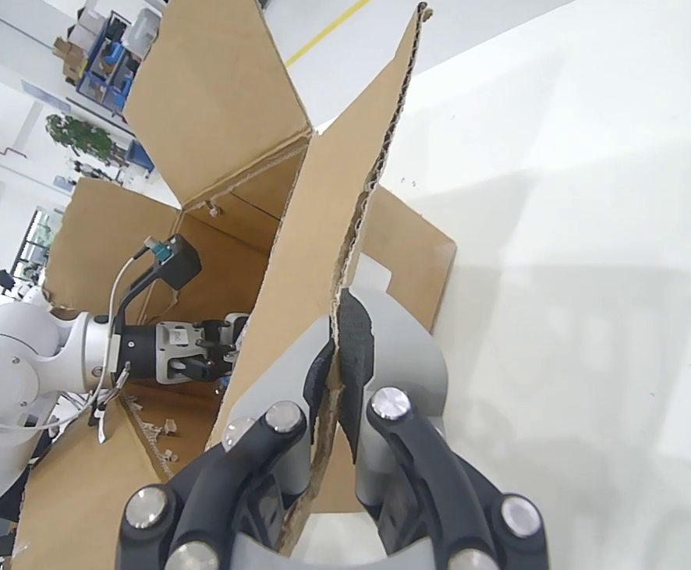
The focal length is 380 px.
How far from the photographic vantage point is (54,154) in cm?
547.2

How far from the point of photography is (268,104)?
0.863 feet

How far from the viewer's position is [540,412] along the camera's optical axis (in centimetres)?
22.5

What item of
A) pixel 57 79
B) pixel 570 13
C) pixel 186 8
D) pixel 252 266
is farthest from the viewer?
pixel 57 79

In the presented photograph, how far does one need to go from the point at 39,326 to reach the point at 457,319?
0.38 metres

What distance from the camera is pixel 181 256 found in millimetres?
349

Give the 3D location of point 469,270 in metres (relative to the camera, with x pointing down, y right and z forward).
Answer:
(-0.011, 0.098, 0.306)

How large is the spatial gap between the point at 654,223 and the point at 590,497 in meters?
0.16

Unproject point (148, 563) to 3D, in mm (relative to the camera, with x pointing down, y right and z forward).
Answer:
(46, -33, 57)

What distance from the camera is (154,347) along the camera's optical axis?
368mm

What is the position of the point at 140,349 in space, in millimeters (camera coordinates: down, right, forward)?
(64, -205, 361)

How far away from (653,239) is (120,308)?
16.90 inches

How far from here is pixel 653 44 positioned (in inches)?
9.93

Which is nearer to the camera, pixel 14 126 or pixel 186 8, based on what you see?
pixel 186 8

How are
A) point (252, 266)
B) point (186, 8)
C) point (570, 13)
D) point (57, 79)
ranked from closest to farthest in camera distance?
1. point (186, 8)
2. point (570, 13)
3. point (252, 266)
4. point (57, 79)

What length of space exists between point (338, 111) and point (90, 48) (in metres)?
4.41

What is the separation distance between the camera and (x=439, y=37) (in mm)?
1576

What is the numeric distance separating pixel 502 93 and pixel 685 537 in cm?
34.9

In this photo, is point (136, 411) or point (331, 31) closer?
point (136, 411)

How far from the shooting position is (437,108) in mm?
410

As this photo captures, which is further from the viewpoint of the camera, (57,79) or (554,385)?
(57,79)

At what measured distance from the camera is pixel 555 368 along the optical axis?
22.8cm

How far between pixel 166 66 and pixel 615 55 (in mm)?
350
